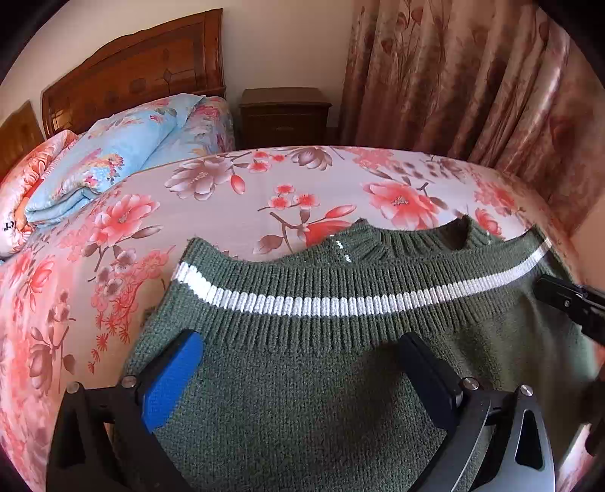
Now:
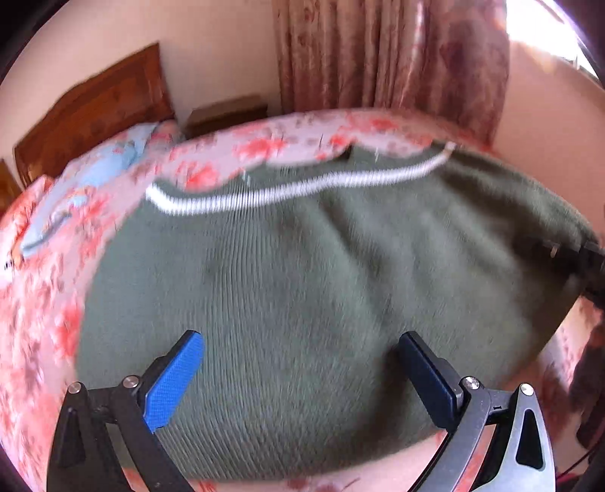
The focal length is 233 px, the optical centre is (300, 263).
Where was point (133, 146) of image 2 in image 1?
[175, 116]
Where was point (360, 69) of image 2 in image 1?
[457, 101]
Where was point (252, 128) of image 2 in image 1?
[376, 157]
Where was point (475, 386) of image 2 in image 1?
on the gripper
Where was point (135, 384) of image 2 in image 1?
on the gripper
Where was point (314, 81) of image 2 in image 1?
[393, 94]
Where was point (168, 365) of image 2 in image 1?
on the gripper
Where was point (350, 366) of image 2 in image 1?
out of view
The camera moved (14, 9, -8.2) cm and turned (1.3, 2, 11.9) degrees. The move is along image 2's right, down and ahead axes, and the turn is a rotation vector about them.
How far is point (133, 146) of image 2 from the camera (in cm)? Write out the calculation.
Match in image 1: (175, 116)
Lens distortion: too large to triangulate
Depth ≈ 79.3 cm
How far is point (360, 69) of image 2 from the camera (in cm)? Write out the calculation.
Match in image 1: (457, 101)
Lens distortion: too large to triangulate
Depth ≈ 52.1 cm
